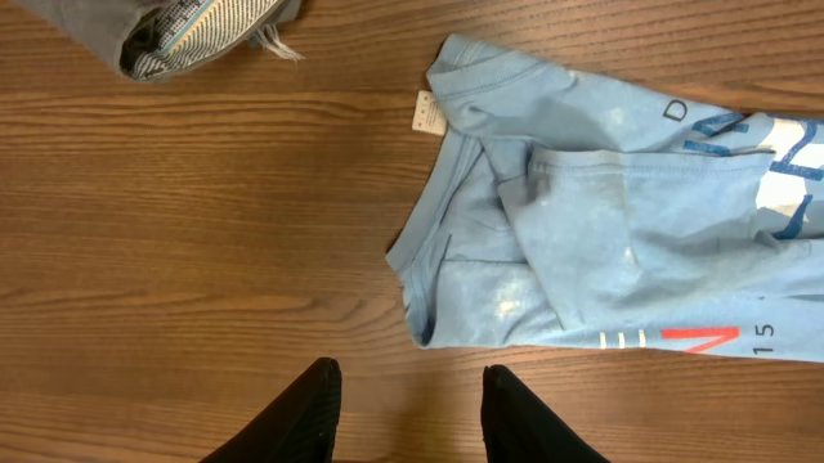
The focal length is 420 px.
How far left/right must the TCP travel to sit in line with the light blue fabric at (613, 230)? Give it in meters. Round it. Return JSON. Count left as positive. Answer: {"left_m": -0.14}
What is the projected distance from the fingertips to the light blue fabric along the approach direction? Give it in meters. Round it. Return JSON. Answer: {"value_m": 0.20}
